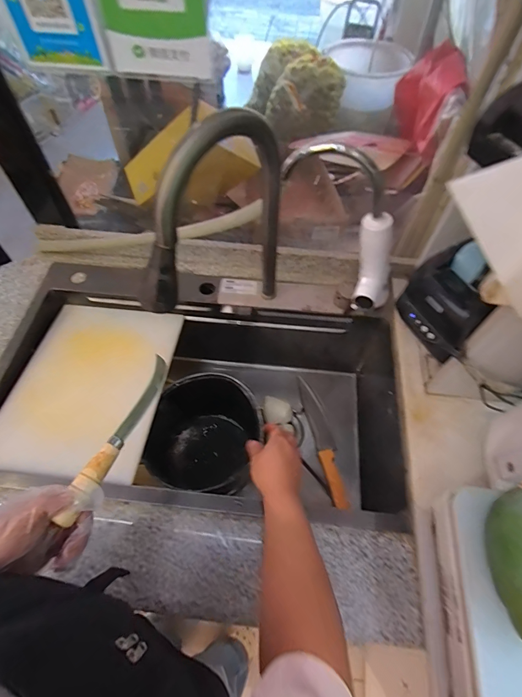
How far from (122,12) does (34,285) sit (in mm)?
516

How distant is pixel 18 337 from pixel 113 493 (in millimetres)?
368

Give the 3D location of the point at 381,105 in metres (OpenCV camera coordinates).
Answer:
(0.746, -1.498, 2.211)

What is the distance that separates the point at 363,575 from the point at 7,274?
886 mm

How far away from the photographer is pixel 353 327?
0.768 m

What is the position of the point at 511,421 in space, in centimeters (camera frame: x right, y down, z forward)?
(34.8, 10.0, 49.7)

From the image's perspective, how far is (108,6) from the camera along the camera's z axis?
0.483 m

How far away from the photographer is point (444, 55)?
1.487m

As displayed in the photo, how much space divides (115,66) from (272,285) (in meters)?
0.426

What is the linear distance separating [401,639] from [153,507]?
37.3 cm

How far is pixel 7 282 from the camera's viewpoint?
76.4cm

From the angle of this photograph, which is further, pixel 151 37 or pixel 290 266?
pixel 290 266

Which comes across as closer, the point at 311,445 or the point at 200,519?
the point at 200,519

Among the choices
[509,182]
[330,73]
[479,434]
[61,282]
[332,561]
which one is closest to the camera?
[509,182]

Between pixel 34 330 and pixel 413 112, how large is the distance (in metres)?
1.796

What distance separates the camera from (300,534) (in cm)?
40.3

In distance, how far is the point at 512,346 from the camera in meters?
0.481

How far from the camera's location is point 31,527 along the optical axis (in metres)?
0.332

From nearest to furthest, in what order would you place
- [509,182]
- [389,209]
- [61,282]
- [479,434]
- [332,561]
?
[509,182] < [332,561] < [479,434] < [61,282] < [389,209]

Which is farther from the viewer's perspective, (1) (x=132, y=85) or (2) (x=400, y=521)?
(1) (x=132, y=85)

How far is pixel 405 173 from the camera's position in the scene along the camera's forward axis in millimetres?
1569

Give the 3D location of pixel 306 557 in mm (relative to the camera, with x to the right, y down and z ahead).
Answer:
(48, 220, 378)

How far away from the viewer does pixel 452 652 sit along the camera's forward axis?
15.37 inches
